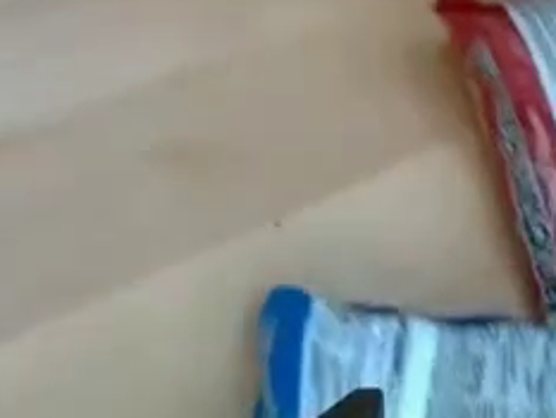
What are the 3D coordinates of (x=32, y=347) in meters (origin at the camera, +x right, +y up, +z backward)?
(-0.063, -0.037, -0.214)

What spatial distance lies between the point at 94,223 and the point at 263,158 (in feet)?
0.168

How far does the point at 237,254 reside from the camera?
23.1 cm

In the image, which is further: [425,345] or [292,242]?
[292,242]

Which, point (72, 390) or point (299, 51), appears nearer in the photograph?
point (72, 390)

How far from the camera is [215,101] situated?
0.779 ft

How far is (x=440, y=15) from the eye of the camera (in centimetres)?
24.5

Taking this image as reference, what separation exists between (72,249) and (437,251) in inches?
4.27

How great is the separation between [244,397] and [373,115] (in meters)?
0.096

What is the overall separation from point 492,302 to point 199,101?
0.112m

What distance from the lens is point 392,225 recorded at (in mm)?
244

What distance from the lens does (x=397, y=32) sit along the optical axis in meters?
0.257

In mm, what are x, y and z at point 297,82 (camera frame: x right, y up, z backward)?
(7, 38, -245)

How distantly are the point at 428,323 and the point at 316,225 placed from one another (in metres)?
0.050

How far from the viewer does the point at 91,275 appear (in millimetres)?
220

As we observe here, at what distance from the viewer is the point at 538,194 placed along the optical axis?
235 millimetres

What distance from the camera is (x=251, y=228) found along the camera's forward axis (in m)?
0.233

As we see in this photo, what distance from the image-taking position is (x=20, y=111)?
224 mm

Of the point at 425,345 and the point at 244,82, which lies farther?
the point at 244,82

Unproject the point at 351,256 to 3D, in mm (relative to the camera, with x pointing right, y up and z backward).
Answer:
(23, -15, -239)
